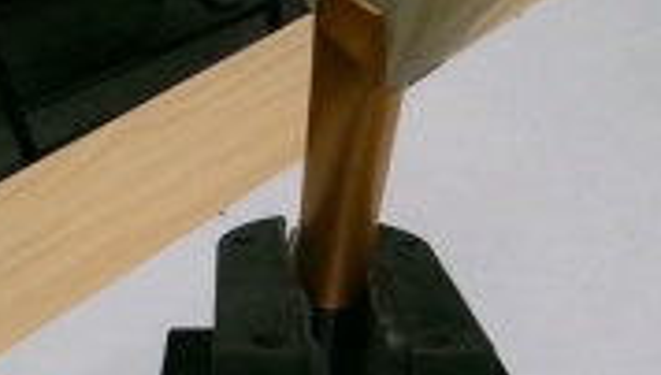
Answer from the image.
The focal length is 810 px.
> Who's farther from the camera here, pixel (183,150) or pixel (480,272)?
pixel (183,150)
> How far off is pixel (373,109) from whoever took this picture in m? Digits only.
0.086
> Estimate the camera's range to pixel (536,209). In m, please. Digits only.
0.353
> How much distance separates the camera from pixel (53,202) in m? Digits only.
0.371
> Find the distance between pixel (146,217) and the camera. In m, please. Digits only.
0.367
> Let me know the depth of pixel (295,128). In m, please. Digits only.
0.415
